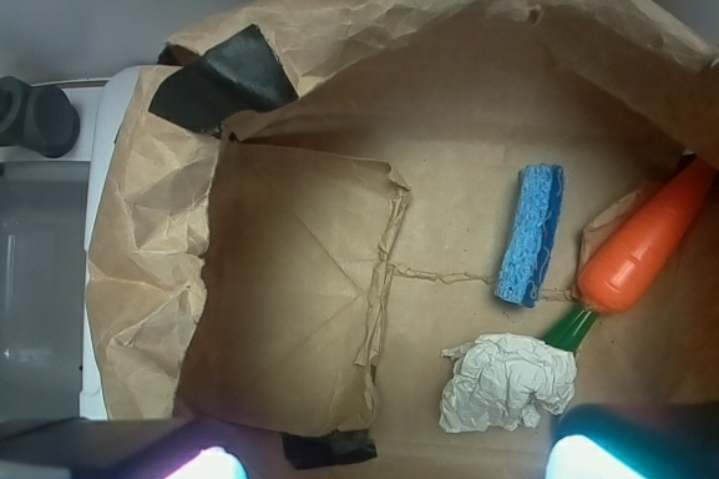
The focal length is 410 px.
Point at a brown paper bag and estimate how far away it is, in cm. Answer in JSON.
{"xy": [150, 246], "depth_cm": 11.8}
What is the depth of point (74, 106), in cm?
23.8
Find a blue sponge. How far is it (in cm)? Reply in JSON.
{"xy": [528, 233], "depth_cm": 19.1}
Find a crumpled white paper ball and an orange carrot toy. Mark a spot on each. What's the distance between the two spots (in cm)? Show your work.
Crumpled white paper ball: pixel (509, 383), depth ≈ 18.0 cm
Orange carrot toy: pixel (644, 238), depth ≈ 18.7 cm
Offset across the image ≈ 9.4 cm
Depth offset = 18.7 − 18.0 = 0.7 cm
Straight-line distance = √(offset across the image² + depth offset²) = √(9.4² + 0.7²) = 9.4 cm
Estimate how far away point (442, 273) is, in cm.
22.0
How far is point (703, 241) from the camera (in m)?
0.192
